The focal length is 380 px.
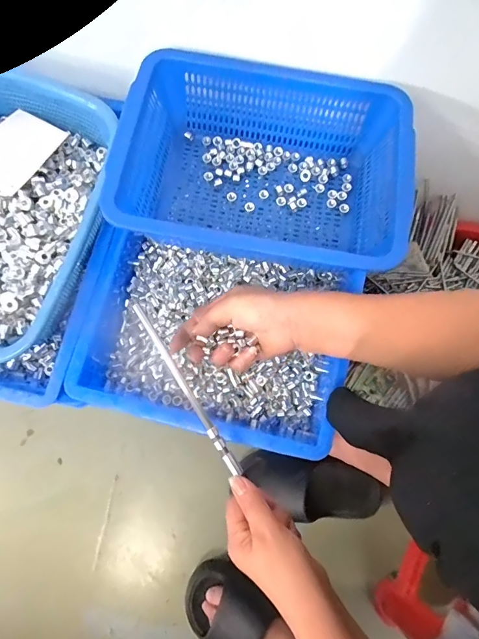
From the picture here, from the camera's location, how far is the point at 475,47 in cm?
50.1

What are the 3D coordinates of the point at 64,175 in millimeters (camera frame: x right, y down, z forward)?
(-232, -192, 511)

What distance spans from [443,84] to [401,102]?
0.783 feet

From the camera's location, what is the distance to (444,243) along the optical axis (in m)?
0.636

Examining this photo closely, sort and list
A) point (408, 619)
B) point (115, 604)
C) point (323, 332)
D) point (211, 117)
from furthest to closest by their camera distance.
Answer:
point (115, 604)
point (408, 619)
point (211, 117)
point (323, 332)

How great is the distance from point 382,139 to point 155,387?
41.4cm

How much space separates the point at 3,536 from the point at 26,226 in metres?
0.637

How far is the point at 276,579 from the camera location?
32.9 centimetres

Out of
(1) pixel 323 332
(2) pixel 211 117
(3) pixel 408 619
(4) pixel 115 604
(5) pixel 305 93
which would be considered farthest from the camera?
(4) pixel 115 604

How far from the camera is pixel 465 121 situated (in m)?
0.502

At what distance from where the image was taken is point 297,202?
0.492 m

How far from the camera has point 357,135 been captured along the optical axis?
48.4cm

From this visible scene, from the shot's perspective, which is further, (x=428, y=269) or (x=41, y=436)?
(x=41, y=436)

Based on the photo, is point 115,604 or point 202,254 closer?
point 202,254

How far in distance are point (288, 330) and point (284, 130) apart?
0.278m

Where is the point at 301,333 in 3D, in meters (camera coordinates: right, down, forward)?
(0.062, 0.014, 0.383)

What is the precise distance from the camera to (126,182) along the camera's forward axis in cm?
40.3

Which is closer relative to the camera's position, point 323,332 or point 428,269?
point 323,332

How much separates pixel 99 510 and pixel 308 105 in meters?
0.747

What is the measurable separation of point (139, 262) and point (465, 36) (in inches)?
20.36

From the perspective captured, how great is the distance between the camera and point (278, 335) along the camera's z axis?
0.389m

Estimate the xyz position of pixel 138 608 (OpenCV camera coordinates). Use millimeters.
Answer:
(-174, 498, 664)

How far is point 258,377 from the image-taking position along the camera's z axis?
1.532 ft
